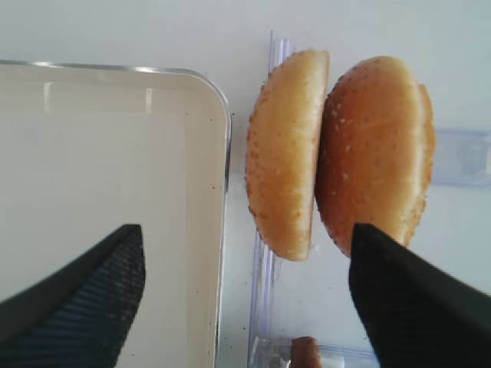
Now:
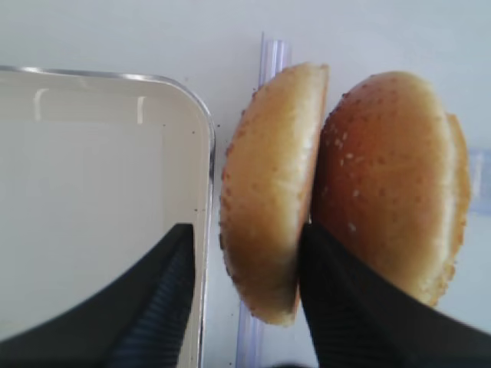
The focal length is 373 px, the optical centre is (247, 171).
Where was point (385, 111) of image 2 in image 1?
[369, 83]
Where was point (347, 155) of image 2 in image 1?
[341, 120]
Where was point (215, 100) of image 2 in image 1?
[231, 91]
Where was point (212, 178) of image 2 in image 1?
[227, 159]
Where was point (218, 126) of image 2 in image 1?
[233, 114]
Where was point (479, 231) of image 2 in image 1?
[462, 202]
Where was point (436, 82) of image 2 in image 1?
[419, 72]
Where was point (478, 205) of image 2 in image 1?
[460, 179]
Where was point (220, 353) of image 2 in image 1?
[235, 318]
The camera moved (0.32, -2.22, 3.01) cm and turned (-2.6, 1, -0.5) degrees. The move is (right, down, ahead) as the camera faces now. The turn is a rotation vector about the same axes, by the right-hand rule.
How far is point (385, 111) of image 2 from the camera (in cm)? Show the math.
In image 1: (369, 83)
Lens distortion: small
Corrected for the turn = (369, 83) rotated by (2.6, -1, 0.5) degrees = (364, 67)
Shift in y = 67 − 111 = -44 px
Pixels from centre = 67 − 171 = -104 px
Depth = (focal length × move down − pixels from centre × move ahead) ÷ shift = (373 × (-2.22) − (-104) × 3.01) ÷ (-44) = (-828.06 − (-313.04)) ÷ (-44) = -515.02 ÷ (-44) = 11.7 cm
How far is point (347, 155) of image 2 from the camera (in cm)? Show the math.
In image 1: (341, 120)
Lens distortion: small
Corrected for the turn = (341, 120) rotated by (2.6, -1, 0.5) degrees = (335, 104)
Shift in y = 104 − 155 = -51 px
Pixels from centre = 104 − 171 = -67 px
Depth = (focal length × move down − pixels from centre × move ahead) ÷ shift = (373 × (-2.22) − (-67) × 3.01) ÷ (-51) = (-828.06 − (-201.67)) ÷ (-51) = -626.39 ÷ (-51) = 12.3 cm
